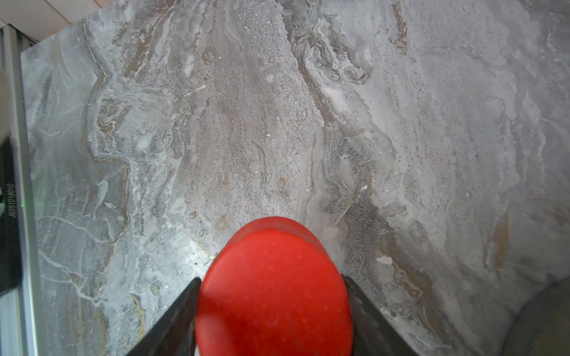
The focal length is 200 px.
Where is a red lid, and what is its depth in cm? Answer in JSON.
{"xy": [274, 307], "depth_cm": 6.9}
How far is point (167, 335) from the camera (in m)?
0.063
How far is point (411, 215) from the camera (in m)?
0.182
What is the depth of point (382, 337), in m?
0.061
